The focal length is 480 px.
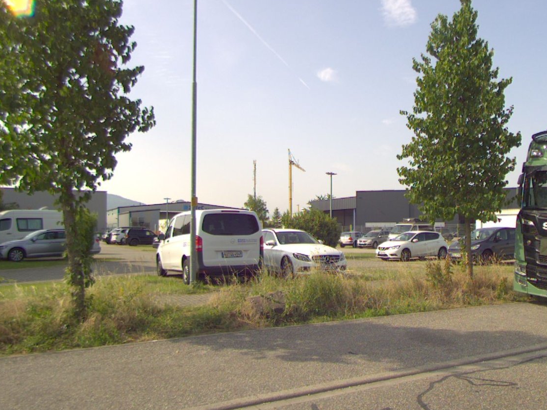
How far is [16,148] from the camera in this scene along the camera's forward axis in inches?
264

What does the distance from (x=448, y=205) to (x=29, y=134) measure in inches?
300

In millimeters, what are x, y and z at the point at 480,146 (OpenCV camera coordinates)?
(4613, -1262, 10461)

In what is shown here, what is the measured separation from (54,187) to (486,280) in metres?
8.94

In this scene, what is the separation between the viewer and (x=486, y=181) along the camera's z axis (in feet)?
33.7

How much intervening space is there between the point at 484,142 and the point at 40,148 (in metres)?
8.57

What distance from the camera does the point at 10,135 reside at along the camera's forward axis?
699 cm

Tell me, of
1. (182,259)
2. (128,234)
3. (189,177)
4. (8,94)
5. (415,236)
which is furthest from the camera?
(128,234)

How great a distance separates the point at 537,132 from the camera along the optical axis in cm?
983

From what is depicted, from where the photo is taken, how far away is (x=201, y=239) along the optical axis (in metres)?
11.9

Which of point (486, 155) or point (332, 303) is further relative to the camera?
point (486, 155)

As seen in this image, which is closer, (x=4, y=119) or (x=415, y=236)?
(x=4, y=119)

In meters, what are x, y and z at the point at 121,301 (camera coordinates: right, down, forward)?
(-2.18, 1.36, 7.15)

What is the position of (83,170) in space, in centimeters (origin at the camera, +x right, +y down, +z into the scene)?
(-251, -43, 669)

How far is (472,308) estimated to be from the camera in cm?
876

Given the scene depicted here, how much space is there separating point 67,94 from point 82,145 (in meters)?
0.78

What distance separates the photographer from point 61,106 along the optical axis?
20.9 feet

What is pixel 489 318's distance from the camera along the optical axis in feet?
25.5

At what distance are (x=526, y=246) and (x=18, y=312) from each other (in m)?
9.16

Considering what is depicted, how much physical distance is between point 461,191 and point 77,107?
7.79 meters

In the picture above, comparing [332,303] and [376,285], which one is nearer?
[332,303]

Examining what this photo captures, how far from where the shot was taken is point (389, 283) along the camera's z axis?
33.7 feet

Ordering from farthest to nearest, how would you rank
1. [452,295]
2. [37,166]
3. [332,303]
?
1. [452,295]
2. [332,303]
3. [37,166]
